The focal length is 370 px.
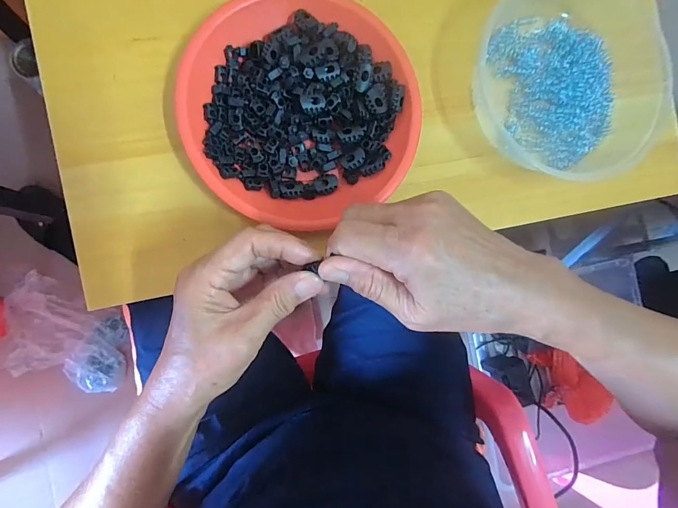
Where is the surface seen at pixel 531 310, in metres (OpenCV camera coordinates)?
(0.107, 0.032, 0.210)

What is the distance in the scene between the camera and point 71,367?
0.694m

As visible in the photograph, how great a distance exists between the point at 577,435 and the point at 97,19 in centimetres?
84.9

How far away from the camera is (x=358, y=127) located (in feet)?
1.037

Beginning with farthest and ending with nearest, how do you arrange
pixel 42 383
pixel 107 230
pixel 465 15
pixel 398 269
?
pixel 42 383
pixel 465 15
pixel 107 230
pixel 398 269

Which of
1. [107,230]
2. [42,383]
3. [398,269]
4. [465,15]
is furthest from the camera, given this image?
[42,383]

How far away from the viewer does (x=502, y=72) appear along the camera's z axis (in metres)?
0.360

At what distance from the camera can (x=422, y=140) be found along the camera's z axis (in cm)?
35.1

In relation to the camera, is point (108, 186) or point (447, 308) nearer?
point (447, 308)

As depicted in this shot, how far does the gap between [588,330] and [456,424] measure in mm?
253

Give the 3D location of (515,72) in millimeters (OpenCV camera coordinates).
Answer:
(168, -174, 361)

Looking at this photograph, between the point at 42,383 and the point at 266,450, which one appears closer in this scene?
the point at 266,450

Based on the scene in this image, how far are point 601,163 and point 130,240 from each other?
435 mm

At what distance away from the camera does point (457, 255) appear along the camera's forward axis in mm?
201

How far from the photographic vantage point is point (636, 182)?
40.3 cm

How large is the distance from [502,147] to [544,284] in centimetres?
18.9

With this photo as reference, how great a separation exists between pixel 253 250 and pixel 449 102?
9.87 inches

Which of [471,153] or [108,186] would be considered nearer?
[108,186]

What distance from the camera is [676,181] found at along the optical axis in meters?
0.405

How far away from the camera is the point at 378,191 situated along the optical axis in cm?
31.4

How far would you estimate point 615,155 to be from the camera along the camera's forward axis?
0.358 metres

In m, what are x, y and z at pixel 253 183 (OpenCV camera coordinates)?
(-0.071, -0.058, 0.298)
